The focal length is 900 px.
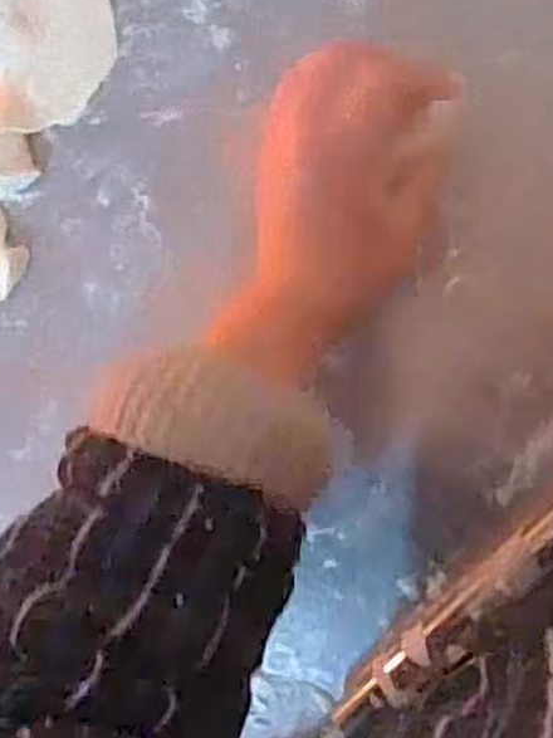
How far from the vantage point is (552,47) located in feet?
1.43

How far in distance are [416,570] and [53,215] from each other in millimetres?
275

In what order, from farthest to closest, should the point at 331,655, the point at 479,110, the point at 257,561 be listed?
1. the point at 331,655
2. the point at 479,110
3. the point at 257,561

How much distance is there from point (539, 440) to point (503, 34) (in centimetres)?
21.1

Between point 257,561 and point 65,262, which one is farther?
point 65,262

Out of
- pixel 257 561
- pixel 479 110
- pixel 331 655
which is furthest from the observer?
pixel 331 655

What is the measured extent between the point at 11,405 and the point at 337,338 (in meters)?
0.19

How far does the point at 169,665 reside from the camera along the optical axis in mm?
329

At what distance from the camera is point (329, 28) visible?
18.34 inches

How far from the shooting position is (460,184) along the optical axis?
451mm

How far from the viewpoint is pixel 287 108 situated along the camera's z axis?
357mm

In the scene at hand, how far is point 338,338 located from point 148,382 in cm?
15.6

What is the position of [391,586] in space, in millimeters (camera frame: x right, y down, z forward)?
(61, 111, 483)

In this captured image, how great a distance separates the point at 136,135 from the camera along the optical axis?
19.52 inches

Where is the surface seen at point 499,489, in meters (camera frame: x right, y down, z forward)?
(0.115, 0.061, 0.468)

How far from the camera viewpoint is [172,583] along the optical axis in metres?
0.33

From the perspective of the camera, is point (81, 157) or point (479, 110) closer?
point (479, 110)

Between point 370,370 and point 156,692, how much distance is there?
0.684ft

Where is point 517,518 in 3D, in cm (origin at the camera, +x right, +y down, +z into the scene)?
(12.4, 7.5, 46.6)

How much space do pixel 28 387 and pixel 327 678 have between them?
0.23 metres

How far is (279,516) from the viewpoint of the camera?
1.189 feet

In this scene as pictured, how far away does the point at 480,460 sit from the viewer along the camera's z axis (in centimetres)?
46.9
